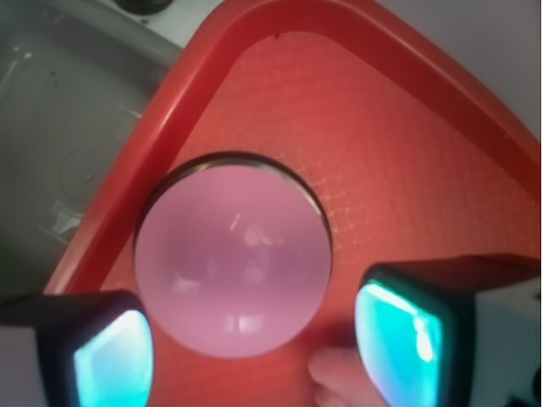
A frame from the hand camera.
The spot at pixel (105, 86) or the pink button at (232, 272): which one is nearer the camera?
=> the pink button at (232, 272)
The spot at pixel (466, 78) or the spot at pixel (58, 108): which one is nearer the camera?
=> the spot at pixel (466, 78)
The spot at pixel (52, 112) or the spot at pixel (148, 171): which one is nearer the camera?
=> the spot at pixel (148, 171)
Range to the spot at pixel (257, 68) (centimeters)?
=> 12.4 centimeters
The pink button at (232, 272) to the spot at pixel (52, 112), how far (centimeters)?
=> 17.6 centimeters
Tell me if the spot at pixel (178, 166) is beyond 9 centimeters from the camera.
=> yes
